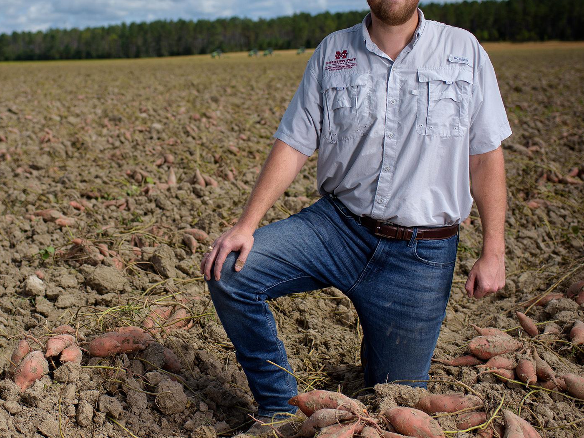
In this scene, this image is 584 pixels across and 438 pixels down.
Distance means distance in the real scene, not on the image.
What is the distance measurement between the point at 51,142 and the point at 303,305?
5.35m

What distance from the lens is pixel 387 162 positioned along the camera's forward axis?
290cm

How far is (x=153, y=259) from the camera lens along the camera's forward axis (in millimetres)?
4516

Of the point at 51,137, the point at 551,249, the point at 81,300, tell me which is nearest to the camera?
the point at 81,300

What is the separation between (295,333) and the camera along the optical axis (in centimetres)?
393

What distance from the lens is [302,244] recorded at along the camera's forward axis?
2.90 meters

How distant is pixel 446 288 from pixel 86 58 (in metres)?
73.0

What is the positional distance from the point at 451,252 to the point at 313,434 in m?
1.11

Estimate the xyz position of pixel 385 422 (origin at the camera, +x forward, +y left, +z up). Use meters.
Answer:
(2.38, -0.35, -0.77)

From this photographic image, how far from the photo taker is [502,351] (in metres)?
3.14

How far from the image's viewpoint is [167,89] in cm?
1638

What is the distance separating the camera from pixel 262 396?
2918 millimetres

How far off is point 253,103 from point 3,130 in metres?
5.16

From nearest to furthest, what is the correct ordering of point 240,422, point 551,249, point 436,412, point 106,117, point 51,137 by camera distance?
point 436,412
point 240,422
point 551,249
point 51,137
point 106,117

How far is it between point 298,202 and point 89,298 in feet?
7.76

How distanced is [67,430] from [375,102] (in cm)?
208

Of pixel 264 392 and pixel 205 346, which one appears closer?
pixel 264 392

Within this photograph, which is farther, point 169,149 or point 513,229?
point 169,149

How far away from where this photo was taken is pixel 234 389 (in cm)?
329

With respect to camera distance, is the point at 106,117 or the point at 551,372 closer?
the point at 551,372

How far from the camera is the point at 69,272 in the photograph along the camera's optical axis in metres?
4.41

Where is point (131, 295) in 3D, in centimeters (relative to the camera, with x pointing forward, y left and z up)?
(414, 109, -52)

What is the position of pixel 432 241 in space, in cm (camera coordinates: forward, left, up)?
(295, -65, -10)
